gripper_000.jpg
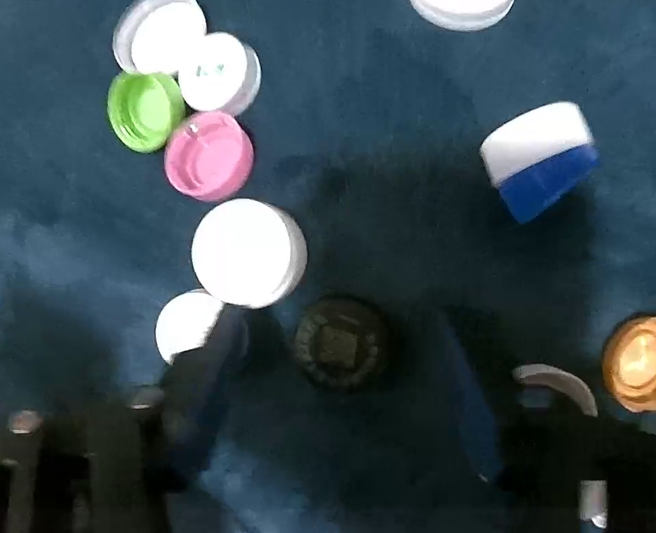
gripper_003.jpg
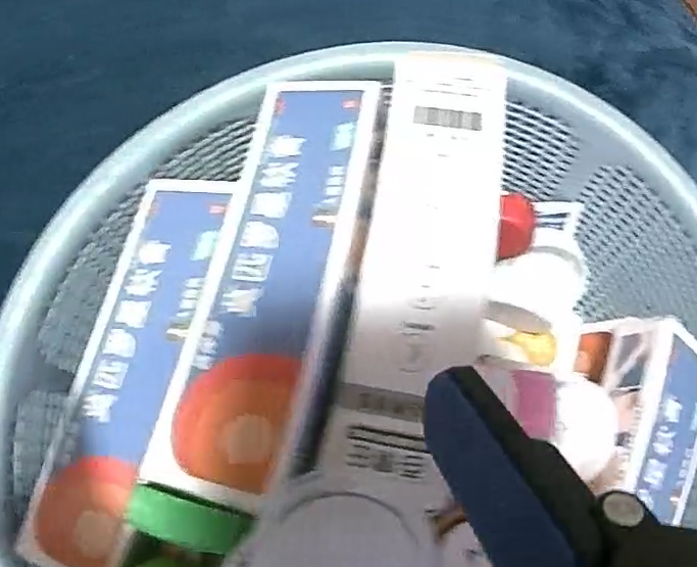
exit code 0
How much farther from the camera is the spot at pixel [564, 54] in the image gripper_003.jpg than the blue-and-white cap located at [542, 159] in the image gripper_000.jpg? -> 19.6 centimeters.
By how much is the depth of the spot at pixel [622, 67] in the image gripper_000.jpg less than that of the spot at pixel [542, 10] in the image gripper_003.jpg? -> 19.2 centimeters.
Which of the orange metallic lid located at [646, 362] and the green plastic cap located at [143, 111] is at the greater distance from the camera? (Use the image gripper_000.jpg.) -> The green plastic cap.
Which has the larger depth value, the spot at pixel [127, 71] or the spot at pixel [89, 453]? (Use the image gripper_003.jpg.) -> The spot at pixel [127, 71].
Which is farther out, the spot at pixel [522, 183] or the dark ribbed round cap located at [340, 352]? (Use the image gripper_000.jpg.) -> The dark ribbed round cap located at [340, 352].
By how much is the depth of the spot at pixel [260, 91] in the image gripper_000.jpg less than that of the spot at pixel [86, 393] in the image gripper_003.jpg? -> 3.5 centimeters.
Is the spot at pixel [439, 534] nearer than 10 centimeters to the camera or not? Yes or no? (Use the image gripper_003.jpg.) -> No.
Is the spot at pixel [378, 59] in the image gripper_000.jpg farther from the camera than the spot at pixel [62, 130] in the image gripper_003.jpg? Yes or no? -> No.
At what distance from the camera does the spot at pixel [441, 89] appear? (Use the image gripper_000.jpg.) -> 11.8 centimeters.
